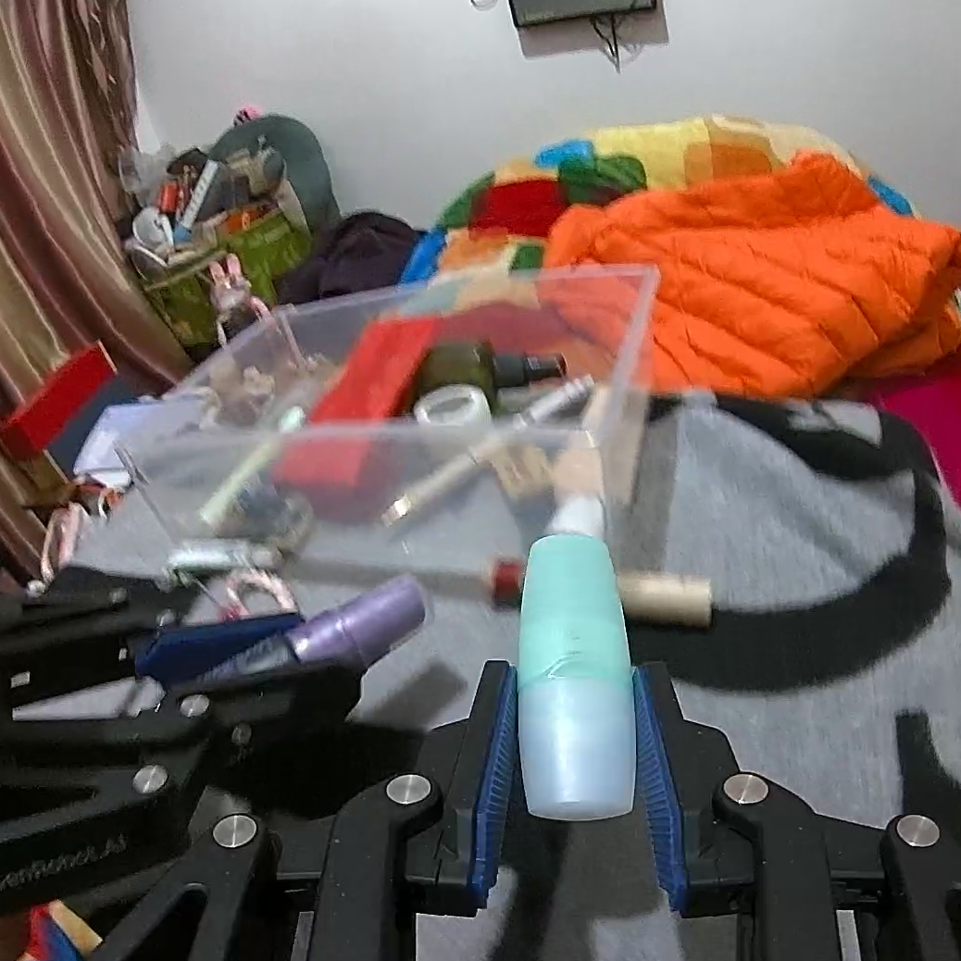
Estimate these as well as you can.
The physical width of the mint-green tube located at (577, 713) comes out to 24 millimeters.
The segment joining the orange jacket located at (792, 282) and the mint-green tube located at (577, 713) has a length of 463 millimeters.
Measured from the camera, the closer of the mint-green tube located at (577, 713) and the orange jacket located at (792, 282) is the mint-green tube.
